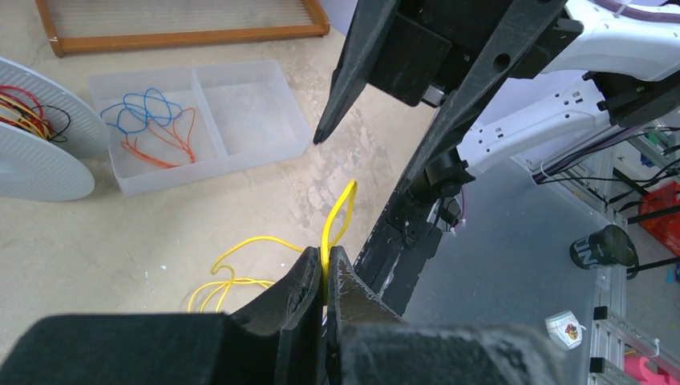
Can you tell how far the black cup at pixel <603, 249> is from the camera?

Approximately 69.2 centimeters.

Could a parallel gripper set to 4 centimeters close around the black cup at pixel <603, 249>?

no

